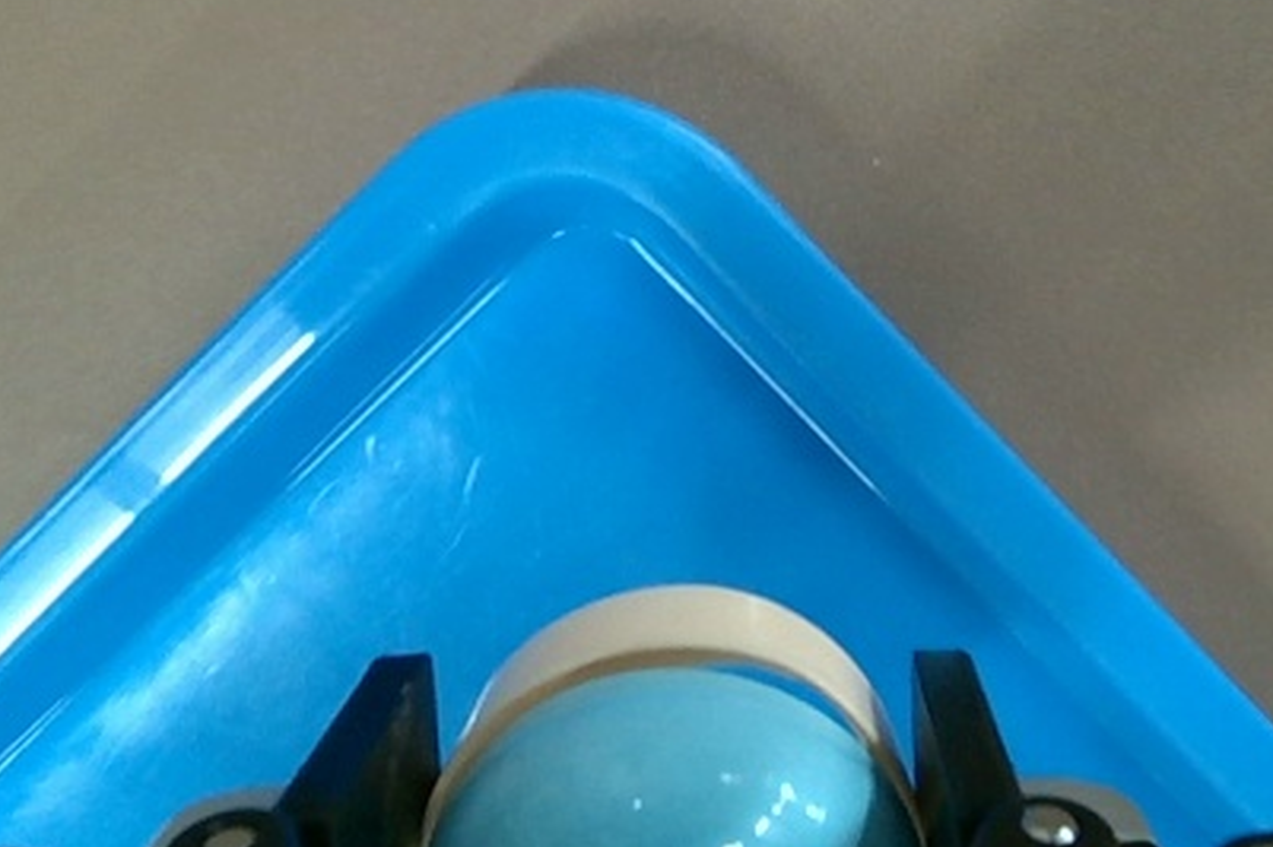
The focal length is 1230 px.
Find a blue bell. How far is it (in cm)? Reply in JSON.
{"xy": [652, 810], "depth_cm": 12.3}
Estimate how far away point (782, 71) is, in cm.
21.0
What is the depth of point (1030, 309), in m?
0.217
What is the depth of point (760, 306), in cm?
18.6
